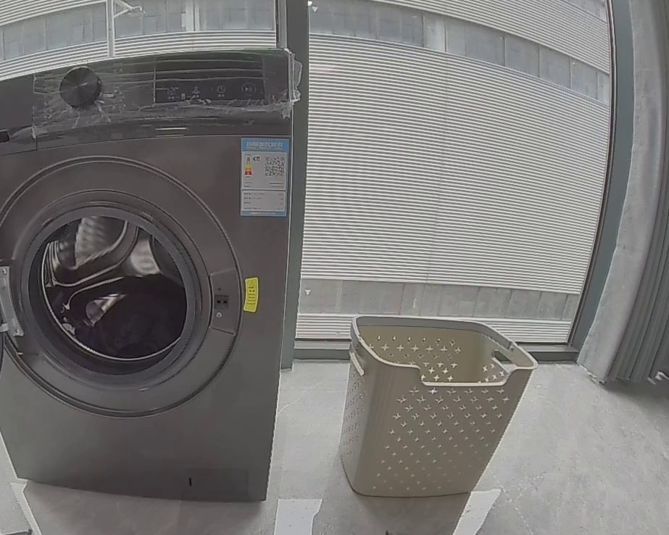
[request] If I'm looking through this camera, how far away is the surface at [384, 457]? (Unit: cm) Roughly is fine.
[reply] 74 cm
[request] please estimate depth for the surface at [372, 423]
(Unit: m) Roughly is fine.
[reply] 0.73 m
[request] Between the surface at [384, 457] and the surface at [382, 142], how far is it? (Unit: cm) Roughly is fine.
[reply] 97 cm
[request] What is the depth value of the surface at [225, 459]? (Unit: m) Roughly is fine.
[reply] 0.63 m
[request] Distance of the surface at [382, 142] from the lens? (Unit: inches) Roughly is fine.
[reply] 51 in
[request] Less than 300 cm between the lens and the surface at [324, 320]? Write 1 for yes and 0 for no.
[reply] 1
